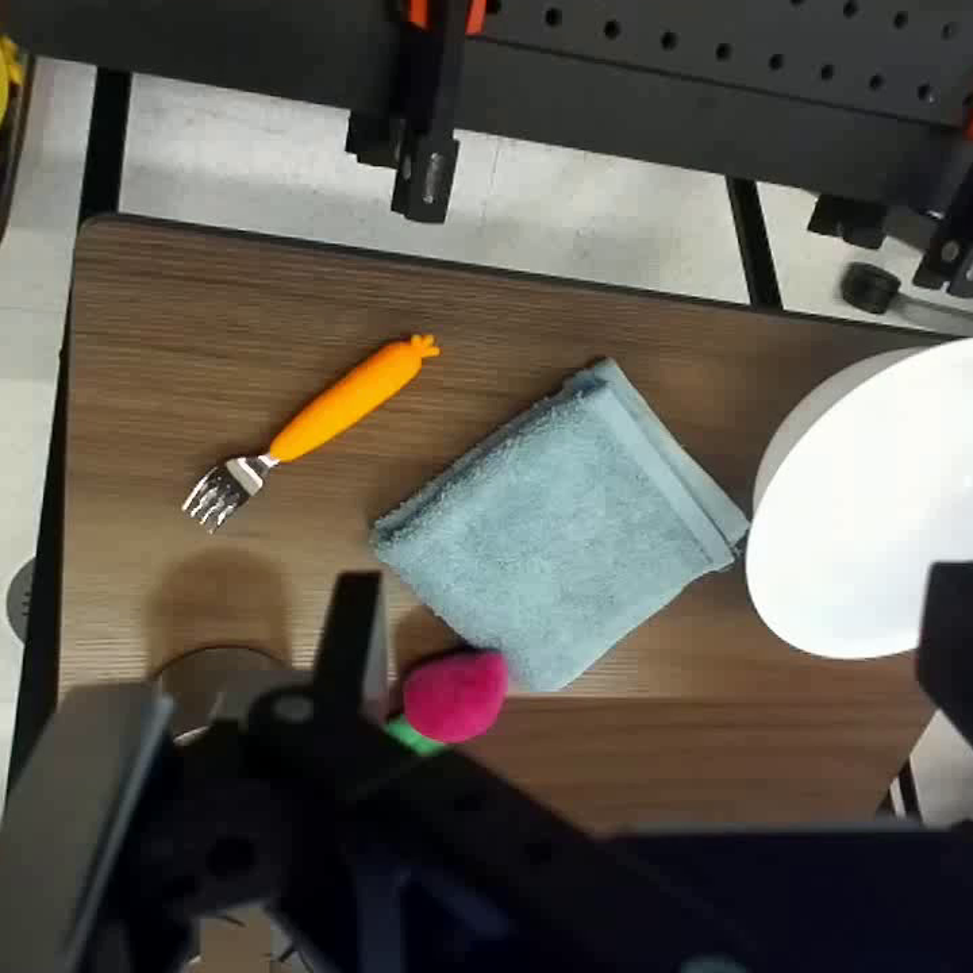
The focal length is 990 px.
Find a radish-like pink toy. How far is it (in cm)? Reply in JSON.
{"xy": [454, 697], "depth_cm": 59.7}
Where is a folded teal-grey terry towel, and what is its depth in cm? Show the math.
Position in the image: (562, 531)
Edge pixels: (446, 623), (680, 447)
Size in the image = √((680 − 446)² + (623 − 447)²) = 293 px
Real size ≈ 17.2 cm
Distance = focal length × real size ÷ size in the image = 990 × 17.2 ÷ 293 = 58.1 cm
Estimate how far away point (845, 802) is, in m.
0.812
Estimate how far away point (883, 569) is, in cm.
61.7
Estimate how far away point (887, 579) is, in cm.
61.5
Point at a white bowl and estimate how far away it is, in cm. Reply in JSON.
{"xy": [919, 502], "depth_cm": 61.1}
